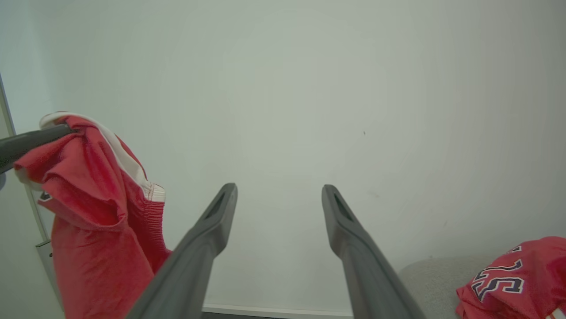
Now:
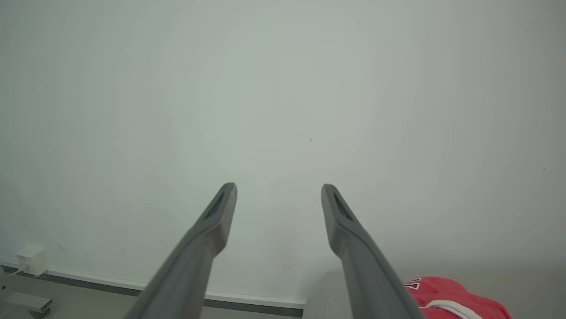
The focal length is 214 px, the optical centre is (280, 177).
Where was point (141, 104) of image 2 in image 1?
[199, 122]
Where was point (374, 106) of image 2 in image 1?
[416, 85]
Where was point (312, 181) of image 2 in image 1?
[365, 170]
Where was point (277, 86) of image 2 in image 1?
[320, 84]
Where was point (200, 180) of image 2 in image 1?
[254, 185]
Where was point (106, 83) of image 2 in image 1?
[168, 109]
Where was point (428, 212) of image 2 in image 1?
[494, 185]
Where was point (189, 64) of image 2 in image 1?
[239, 79]
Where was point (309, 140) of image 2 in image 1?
[356, 128]
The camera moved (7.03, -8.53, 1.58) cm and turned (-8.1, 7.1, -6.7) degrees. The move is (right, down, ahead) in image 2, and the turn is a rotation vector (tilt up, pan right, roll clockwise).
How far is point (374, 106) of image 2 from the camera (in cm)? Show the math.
Match in image 1: (416, 85)
Lens distortion: small
With the camera's turn undone = (416, 85) rotated by (8.1, -7.1, 6.7) degrees = (400, 70)
Shift in y = 70 - 106 = -36 px
Pixels from centre = 70 - 177 = -107 px
Depth = (focal length * move down - pixels from centre * move ahead) / shift = (214 * (-8.53) - (-107) * 1.58) / (-36) = (-1825.42 - (-169.06)) / (-36) = -1656.36 / (-36) = 46.0 cm
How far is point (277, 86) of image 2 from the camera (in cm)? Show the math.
Match in image 1: (320, 84)
Lens distortion: small
With the camera's turn undone = (320, 84) rotated by (8.1, -7.1, 6.7) degrees = (308, 52)
Shift in y = 52 - 86 = -34 px
Pixels from centre = 52 - 177 = -125 px
Depth = (focal length * move down - pixels from centre * move ahead) / shift = (214 * (-8.53) - (-125) * 1.58) / (-34) = (-1825.42 - (-197.5)) / (-34) = -1627.92 / (-34) = 47.9 cm
